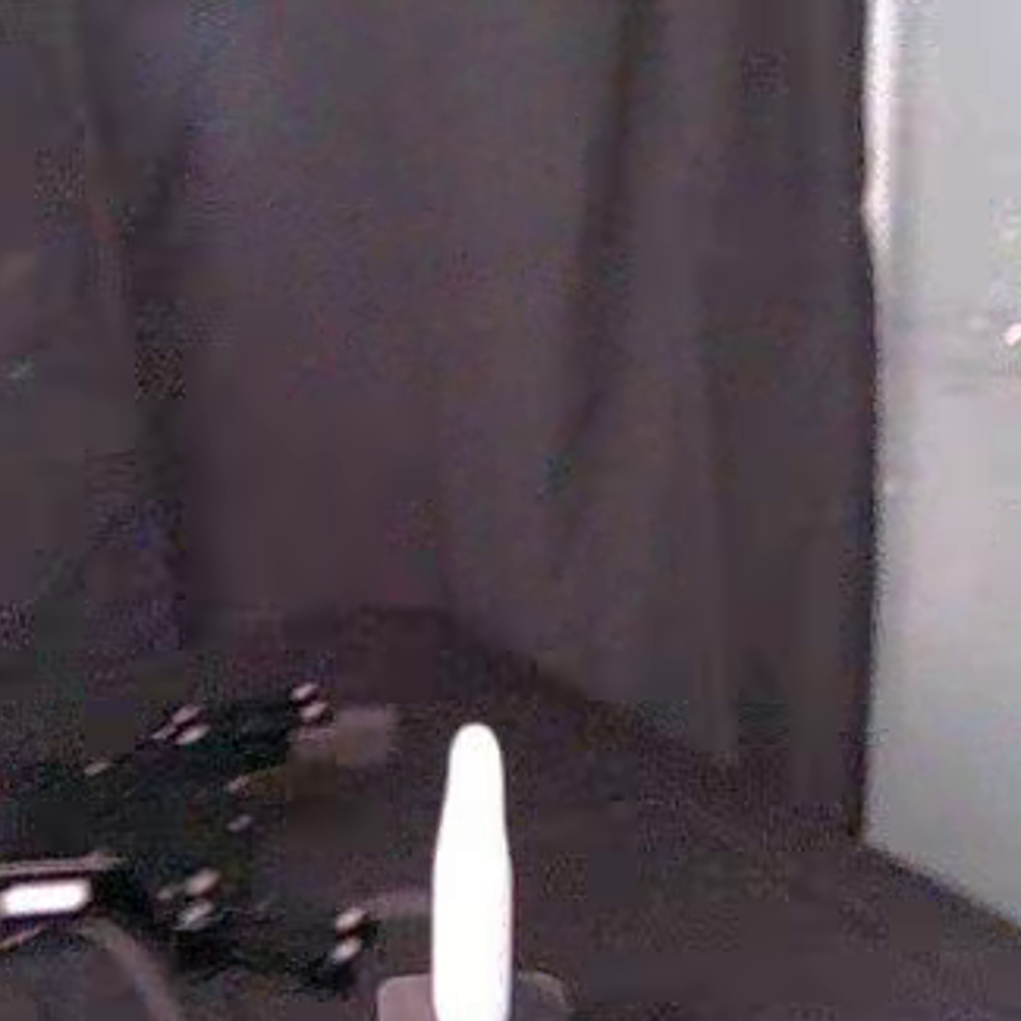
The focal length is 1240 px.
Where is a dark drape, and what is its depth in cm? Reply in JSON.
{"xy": [482, 86], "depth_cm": 79.0}
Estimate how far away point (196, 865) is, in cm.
35.4
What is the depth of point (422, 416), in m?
0.865
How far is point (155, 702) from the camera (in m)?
0.764
